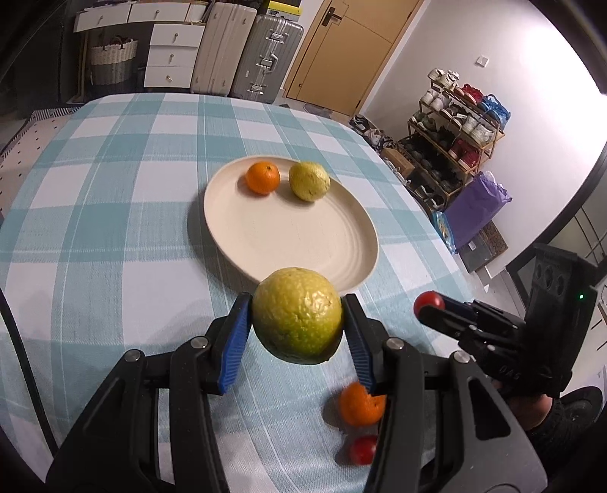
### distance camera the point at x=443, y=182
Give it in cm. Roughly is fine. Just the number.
139

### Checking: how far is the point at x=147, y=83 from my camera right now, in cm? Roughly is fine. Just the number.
106

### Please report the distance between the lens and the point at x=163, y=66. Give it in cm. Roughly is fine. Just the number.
101

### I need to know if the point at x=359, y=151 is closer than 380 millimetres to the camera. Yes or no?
No.

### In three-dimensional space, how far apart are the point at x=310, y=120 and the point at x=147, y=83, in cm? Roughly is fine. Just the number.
139

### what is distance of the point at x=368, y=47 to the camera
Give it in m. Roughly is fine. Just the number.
1.69

